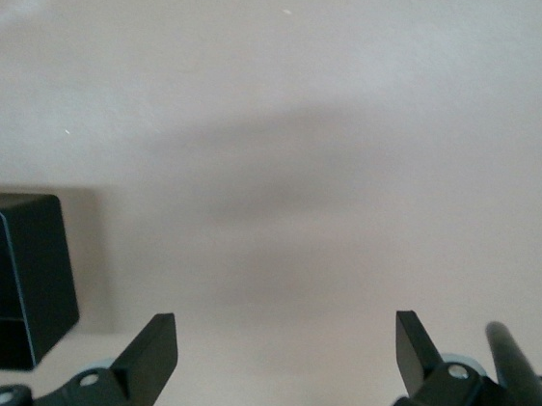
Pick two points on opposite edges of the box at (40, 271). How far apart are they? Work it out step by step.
True span ~ 23.7 cm
Endpoints: (40, 194), (40, 362)
Apparent span = 362 - 194 = 168 px
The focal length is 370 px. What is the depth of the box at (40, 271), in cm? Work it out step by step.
Depth = focal length * true span / apparent span = 370 * 23.7 / 168 = 52.2 cm
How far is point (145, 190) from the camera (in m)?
0.56
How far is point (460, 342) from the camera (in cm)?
56.2
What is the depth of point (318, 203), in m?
0.54
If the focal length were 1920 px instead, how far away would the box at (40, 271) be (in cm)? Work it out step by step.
Depth = focal length * true span / apparent span = 1920 * 23.7 / 168 = 270.9 cm
